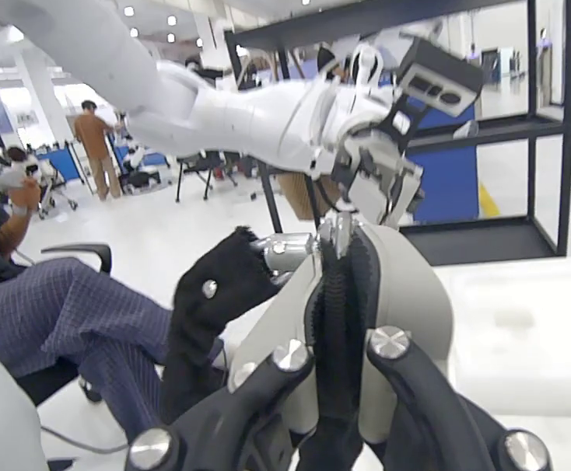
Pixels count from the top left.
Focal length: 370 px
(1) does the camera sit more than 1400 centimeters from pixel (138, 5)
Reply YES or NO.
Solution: NO
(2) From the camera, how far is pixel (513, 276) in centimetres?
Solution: Somewhere near 42.3 centimeters.
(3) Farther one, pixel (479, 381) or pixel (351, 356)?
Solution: That's pixel (479, 381).
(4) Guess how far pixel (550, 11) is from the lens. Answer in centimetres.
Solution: It's 333.3 centimeters away.
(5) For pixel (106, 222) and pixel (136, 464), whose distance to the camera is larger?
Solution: Pixel (106, 222), it's more distant.
